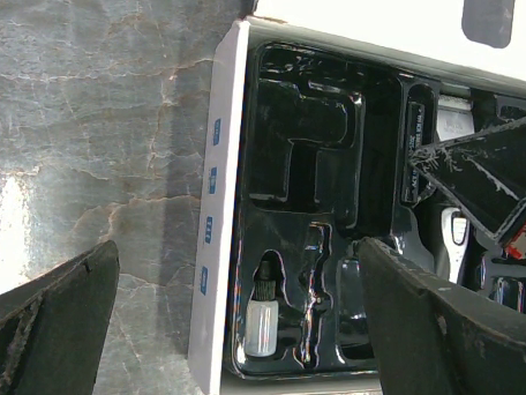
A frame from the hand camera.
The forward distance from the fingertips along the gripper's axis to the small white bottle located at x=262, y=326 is 2.6 centimeters.
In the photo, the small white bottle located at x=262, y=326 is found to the right of the gripper.
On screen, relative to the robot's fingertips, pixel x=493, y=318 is lower.
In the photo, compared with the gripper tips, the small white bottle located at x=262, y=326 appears lower.
